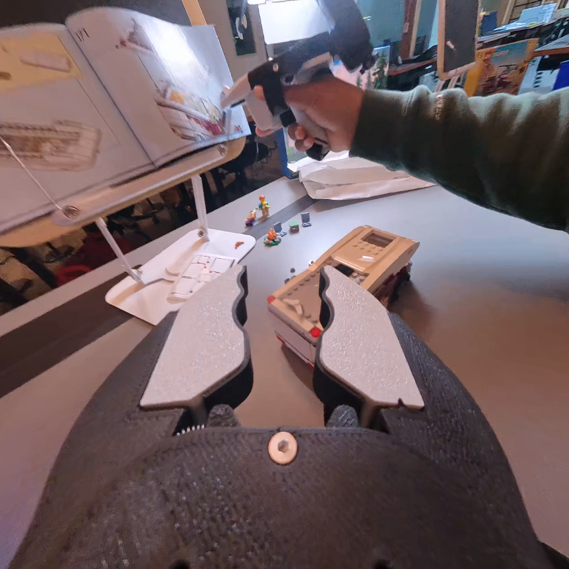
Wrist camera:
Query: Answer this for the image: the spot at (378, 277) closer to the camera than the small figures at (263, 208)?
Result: yes
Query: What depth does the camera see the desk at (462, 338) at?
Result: 24.3 centimetres
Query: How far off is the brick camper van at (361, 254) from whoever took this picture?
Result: 24.1 centimetres
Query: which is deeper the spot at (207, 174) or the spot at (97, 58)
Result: the spot at (207, 174)
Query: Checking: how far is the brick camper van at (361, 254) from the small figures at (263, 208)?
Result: 30.4 centimetres
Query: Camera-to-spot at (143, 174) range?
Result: 26.6 centimetres
